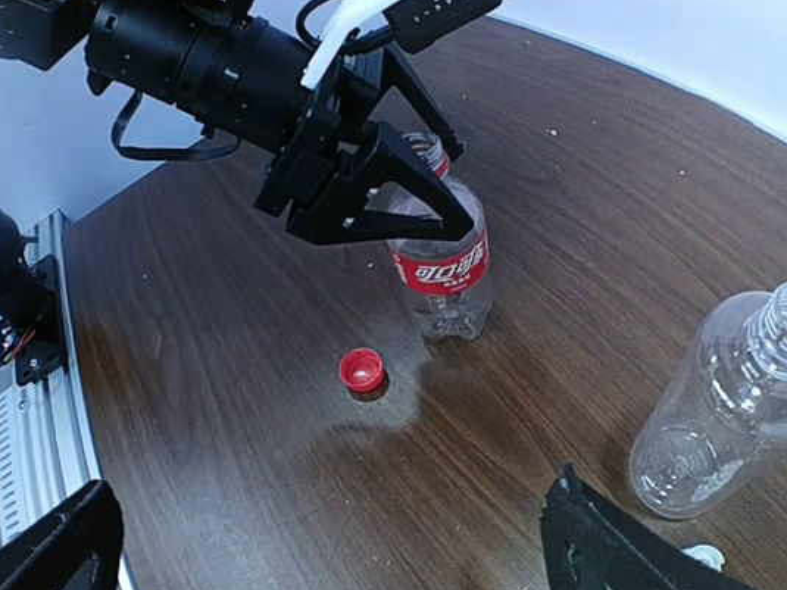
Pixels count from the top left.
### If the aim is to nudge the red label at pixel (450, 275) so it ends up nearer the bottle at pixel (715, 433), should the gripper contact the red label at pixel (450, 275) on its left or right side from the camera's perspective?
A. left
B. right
A. left

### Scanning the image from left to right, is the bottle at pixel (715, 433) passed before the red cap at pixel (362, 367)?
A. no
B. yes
A. no

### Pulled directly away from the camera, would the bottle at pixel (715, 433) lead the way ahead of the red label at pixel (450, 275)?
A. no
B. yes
A. no

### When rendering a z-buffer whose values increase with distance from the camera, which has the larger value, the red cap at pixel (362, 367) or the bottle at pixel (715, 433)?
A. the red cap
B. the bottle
A. the red cap

